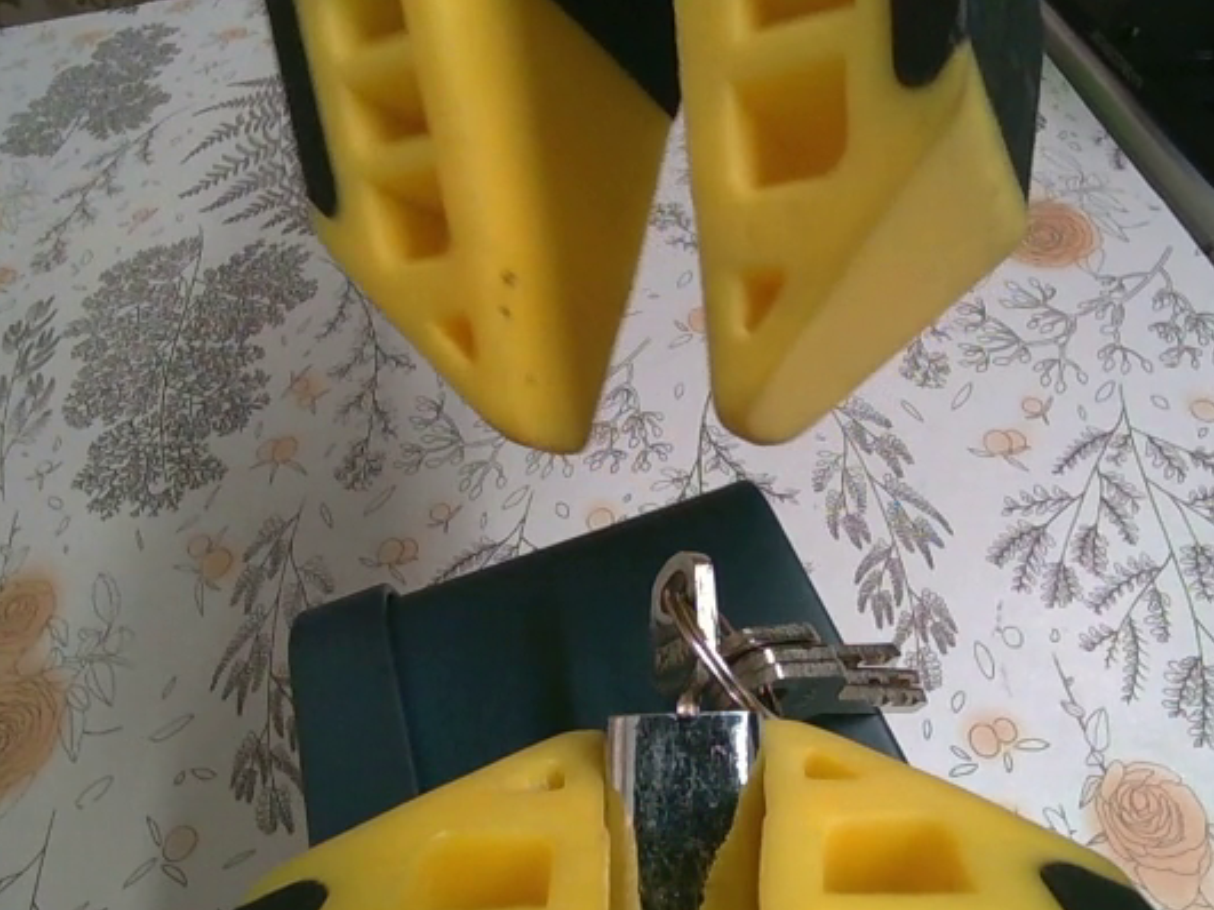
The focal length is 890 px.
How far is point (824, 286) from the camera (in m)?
0.08
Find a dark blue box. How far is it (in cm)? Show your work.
Location: (497, 664)
Edges: (297, 732), (789, 547)
Span in pixels = √((789 − 297)² + (732 − 547)²) = 526 px
True span ≈ 7.4 cm
Depth = focal length × true span ÷ span in pixels = 890 × 7.4 ÷ 526 = 12.5 cm
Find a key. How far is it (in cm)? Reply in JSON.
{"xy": [696, 595], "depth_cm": 9.6}
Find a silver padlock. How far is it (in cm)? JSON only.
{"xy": [680, 824], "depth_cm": 7.8}
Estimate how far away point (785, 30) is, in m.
0.07
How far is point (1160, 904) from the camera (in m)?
0.21
